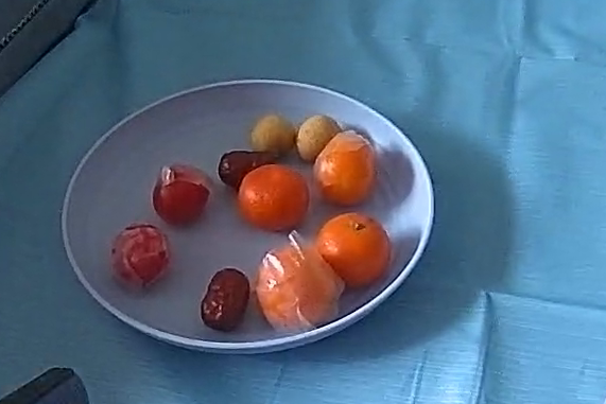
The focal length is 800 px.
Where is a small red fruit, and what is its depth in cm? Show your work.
Pixel: (140, 256)
Endpoints: (140, 224), (140, 288)
Span in the image = 288 - 224 = 64 px
True span ≈ 3.3 cm
Depth = focal length × true span / span in the image = 800 × 3.3 / 64 = 41.2 cm
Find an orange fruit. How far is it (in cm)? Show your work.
Pixel: (352, 242)
Endpoints: (332, 219), (381, 276)
Span in the image = √((381 - 332)² + (276 - 219)²) = 75 px
True span ≈ 3.8 cm
Depth = focal length × true span / span in the image = 800 × 3.8 / 75 = 40.5 cm
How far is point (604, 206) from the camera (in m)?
0.446
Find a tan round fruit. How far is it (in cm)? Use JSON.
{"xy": [316, 132], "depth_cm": 46.1}
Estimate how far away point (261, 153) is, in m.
0.453
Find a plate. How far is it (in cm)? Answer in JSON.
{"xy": [193, 127], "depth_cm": 47.2}
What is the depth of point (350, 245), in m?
0.389
